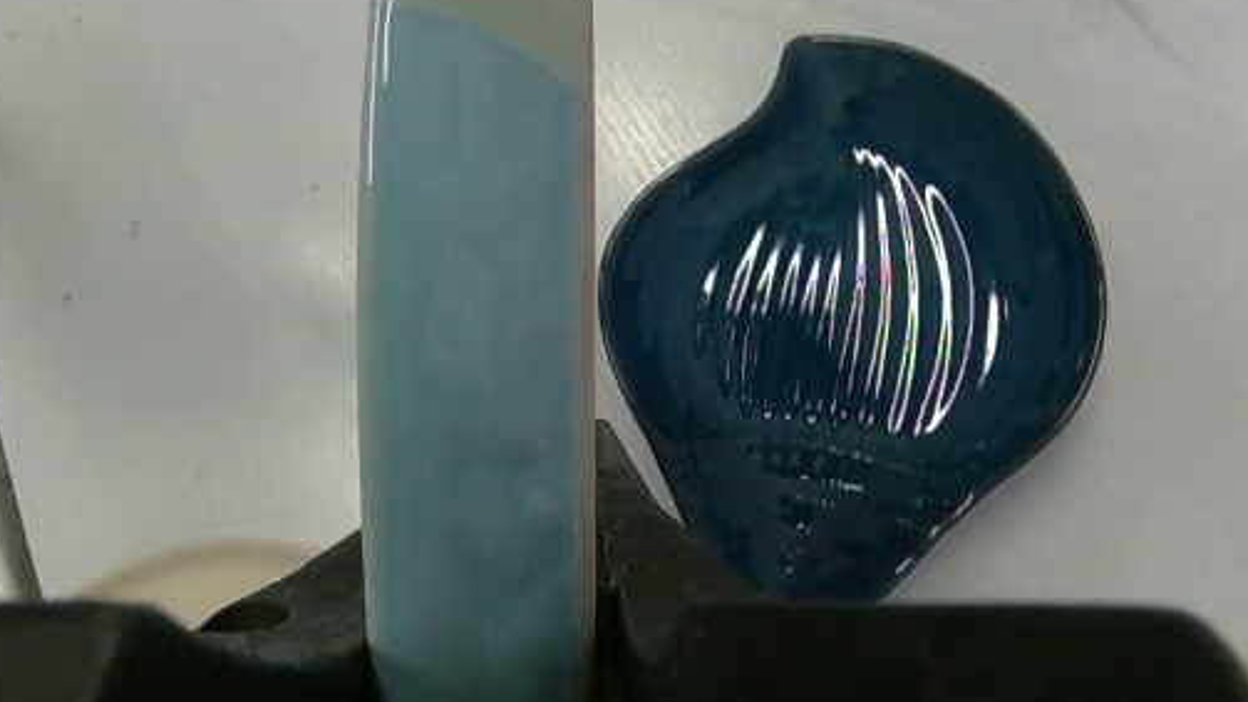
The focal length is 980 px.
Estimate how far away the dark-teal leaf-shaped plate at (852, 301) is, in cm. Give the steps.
Real size ~ 14.5 cm
Edges: (689, 161), (1012, 473)
Size in the image = sqrt((1012 - 689)**2 + (473 - 161)**2) = 449 px
Depth = focal length * real size / size in the image = 980 * 14.5 / 449 = 31.6 cm
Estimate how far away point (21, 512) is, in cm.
39.1
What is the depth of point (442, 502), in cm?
6.8
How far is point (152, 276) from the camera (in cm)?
40.9
